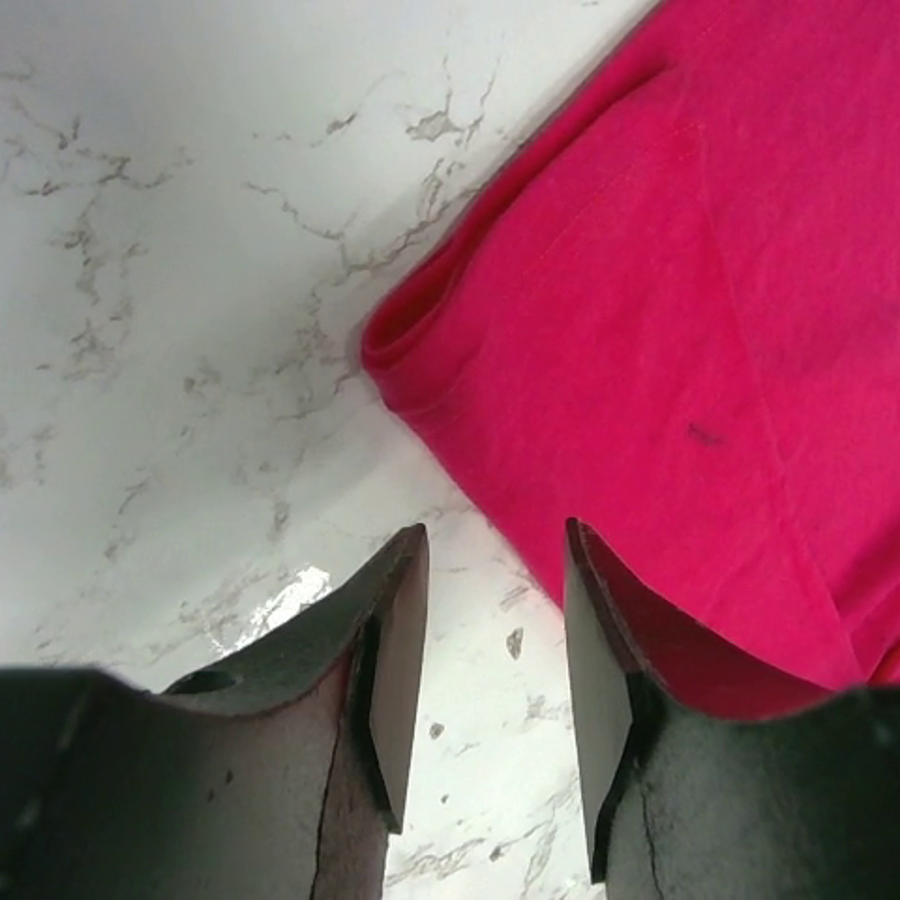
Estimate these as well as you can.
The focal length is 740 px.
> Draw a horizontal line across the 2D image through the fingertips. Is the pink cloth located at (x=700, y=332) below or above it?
above
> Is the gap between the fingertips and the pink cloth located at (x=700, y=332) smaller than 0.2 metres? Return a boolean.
true
